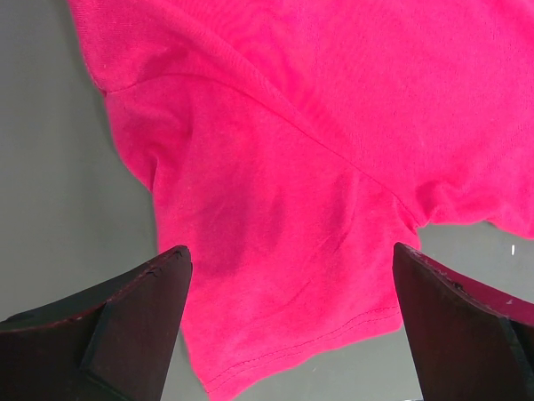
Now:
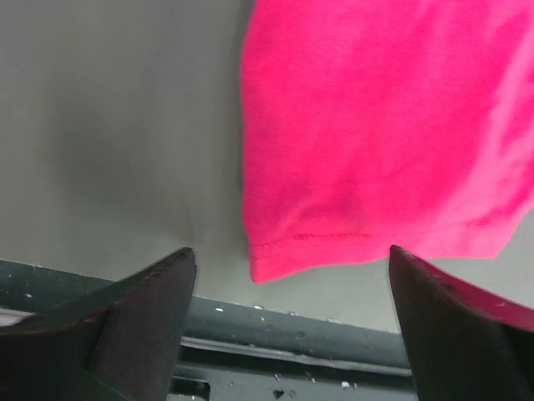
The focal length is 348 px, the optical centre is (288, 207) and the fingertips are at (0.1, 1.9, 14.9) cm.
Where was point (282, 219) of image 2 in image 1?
[219, 358]
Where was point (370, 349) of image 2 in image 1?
out of view
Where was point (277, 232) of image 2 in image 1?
[220, 367]
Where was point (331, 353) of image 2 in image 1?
out of view
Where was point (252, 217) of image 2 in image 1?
[197, 364]
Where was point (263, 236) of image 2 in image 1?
[210, 374]
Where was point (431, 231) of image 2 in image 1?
[338, 329]
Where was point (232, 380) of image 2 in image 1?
out of view
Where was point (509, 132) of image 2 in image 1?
[368, 246]
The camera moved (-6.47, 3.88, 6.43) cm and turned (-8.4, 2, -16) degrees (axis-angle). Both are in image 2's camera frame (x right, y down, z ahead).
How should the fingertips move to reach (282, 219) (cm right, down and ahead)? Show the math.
In image 1: (219, 358)
Lens distortion: small
Corrected for the turn = (219, 358) rotated by (8.4, -2, 16) degrees = (179, 277)
Disparity in x = 179 - 282 = -103 px
Pixels from centre = 179 - 288 = -109 px
Depth = (focal length * move right - pixels from centre * move ahead) / disparity = (348 * (-6.47) - (-109) * 6.43) / (-103) = (-2251.56 - (-700.87)) / (-103) = -1550.69 / (-103) = 15.1 cm
Right of the camera = (x - centre x) * depth / focal length = (282 - 288) * 15.1 / 348 = -0.3 cm
Down from the camera = (y - centre y) * depth / focal length = (219 - 207) * 15.1 / 348 = 0.5 cm
Offset = (right, down, depth) - fingertips = (-0.3, 0.5, 15.1) - (0.1, 1.9, 14.9) = (-0.4, -1.4, 0.2) cm
Would closing now pinch that exact spot? maybe
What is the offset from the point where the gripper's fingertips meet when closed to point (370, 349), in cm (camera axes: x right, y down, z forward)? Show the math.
In image 1: out of view, so can't triangulate
Depth ≈ 20.4 cm
Right of the camera = (x - centre x) * depth / focal length = (370 - 288) * 20.4 / 348 = 4.8 cm
Down from the camera = (y - centre y) * depth / focal length = (349 - 207) * 20.4 / 348 = 8.3 cm
Offset = (right, down, depth) - fingertips = (4.8, 8.3, 20.4) - (0.1, 1.9, 14.9) = (4.7, 6.4, 5.5) cm
Would closing now pinch that exact spot? no
